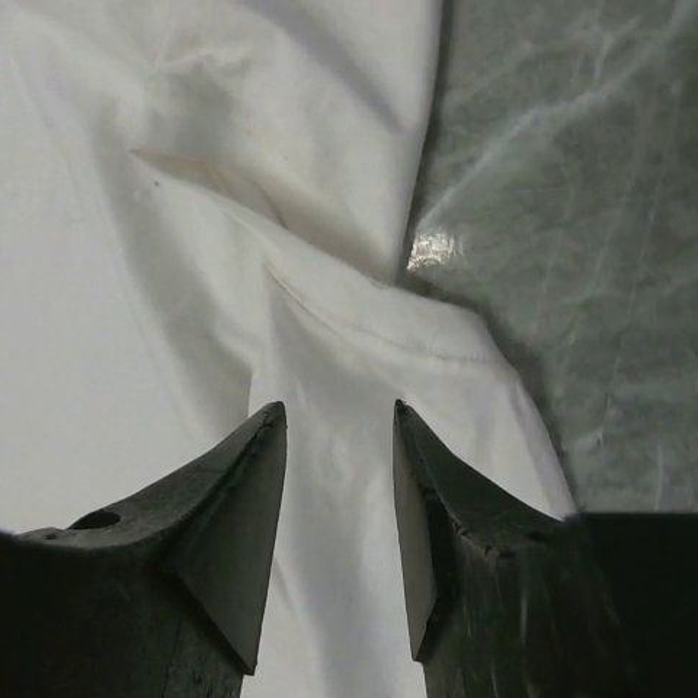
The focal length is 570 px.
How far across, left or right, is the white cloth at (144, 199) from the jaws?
Left by 103 millimetres.
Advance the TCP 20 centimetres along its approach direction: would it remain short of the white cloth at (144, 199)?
No.
